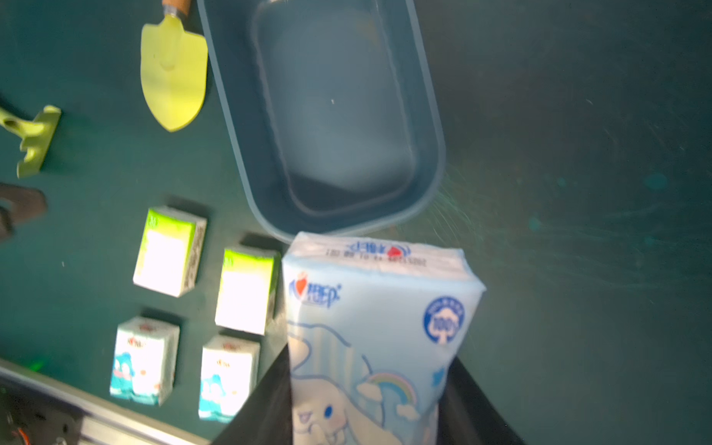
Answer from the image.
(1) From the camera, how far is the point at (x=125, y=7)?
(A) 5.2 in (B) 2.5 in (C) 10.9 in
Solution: (C)
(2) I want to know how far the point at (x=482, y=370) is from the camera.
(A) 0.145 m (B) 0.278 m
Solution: (B)
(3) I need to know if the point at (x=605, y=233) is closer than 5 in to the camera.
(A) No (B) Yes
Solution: (A)
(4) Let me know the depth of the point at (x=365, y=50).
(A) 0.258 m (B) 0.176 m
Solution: (A)
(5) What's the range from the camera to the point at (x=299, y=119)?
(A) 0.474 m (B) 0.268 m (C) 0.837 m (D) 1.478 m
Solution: (B)
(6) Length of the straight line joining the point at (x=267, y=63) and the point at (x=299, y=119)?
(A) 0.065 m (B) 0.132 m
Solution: (A)
